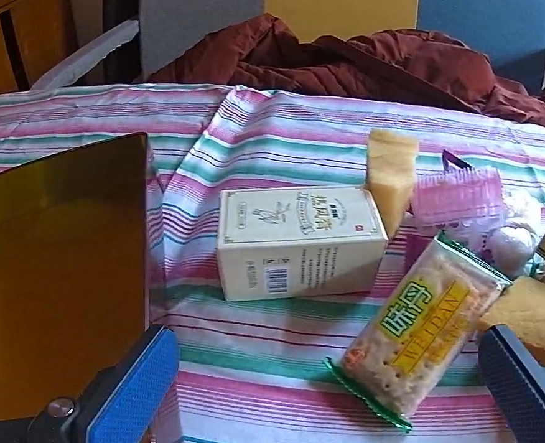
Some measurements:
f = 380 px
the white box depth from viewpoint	213 mm
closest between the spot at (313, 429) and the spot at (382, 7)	the spot at (313, 429)
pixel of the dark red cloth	(369, 68)
